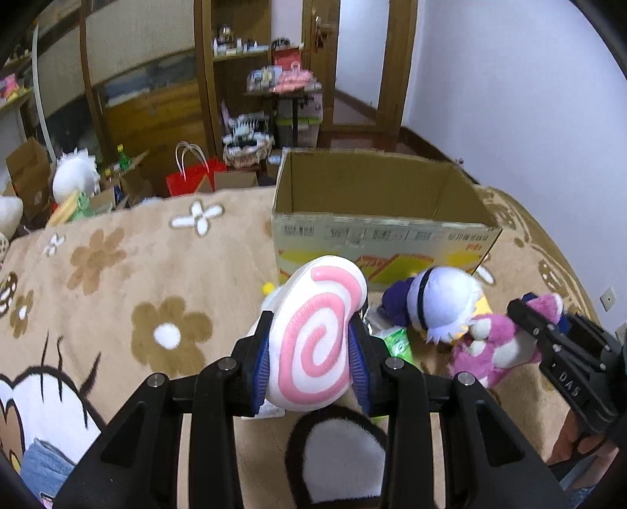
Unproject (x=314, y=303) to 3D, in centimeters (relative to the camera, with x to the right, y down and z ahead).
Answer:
(0.2, 2.0, 9.8)

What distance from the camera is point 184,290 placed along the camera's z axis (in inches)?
10.80

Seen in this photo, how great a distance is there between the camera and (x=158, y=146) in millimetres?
1097

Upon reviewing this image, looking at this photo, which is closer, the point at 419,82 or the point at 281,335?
the point at 281,335

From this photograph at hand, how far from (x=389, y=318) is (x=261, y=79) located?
1.253m

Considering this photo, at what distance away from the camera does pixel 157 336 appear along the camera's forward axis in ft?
0.740

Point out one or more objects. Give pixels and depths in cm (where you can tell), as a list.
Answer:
- open cardboard box (376, 219)
- flowered rug (117, 274): 28.1 cm
- pink swirl (314, 333): 9.5 cm
- red bag (191, 180): 74.7 cm

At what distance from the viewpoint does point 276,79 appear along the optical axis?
909mm

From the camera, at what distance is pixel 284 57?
3.831 ft

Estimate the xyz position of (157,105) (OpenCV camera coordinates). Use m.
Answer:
(-0.836, -0.821, 0.931)

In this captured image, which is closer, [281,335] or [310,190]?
[281,335]

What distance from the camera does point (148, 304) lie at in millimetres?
253

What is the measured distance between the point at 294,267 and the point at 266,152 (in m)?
1.103

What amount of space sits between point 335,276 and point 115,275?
0.355 metres

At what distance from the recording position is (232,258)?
0.311 meters

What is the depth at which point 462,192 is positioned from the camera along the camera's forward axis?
0.903 ft

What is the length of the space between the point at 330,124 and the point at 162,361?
200.5cm
